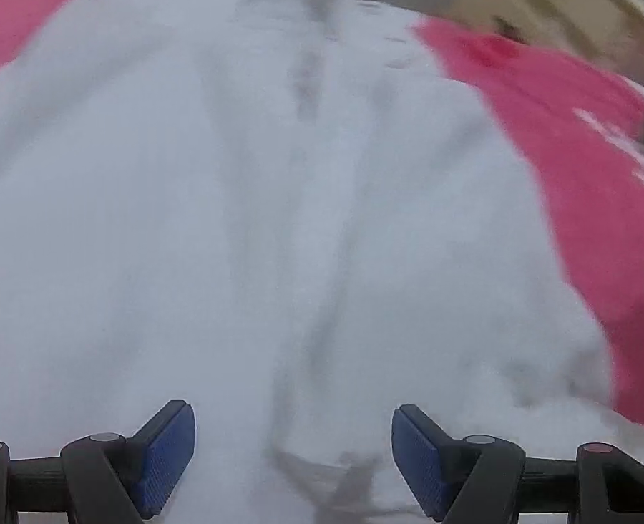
how far between the surface at (303, 87) and the surface at (51, 47)

Approximately 5.9 in.

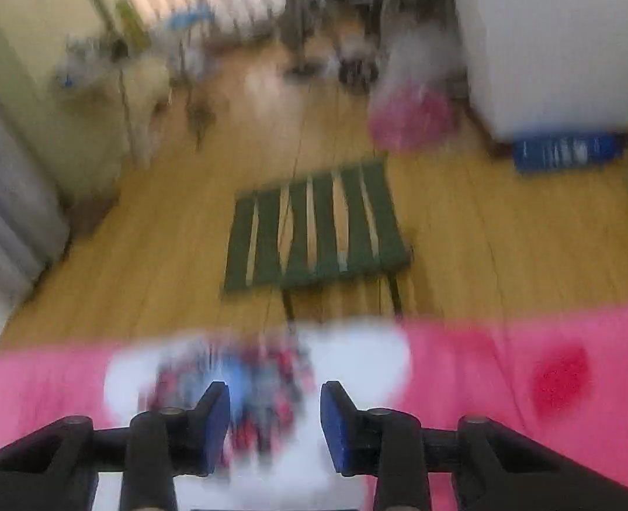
how far between the surface at (72, 230) and the surface at (537, 48)

Approximately 65.6 in.

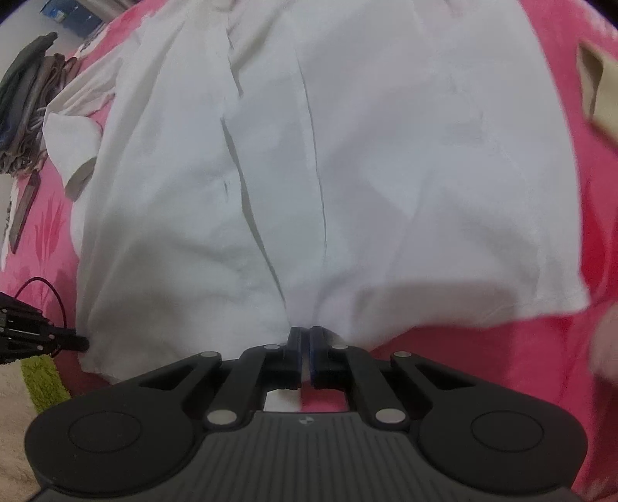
how far between the surface at (539, 351) and the surface at (83, 297)

Approximately 15.5 in.

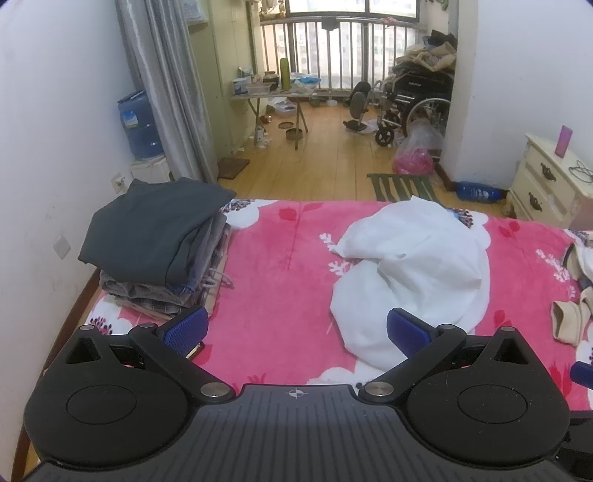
how far between the surface at (300, 205) and the surface at (246, 43)

Approximately 72.5 in.

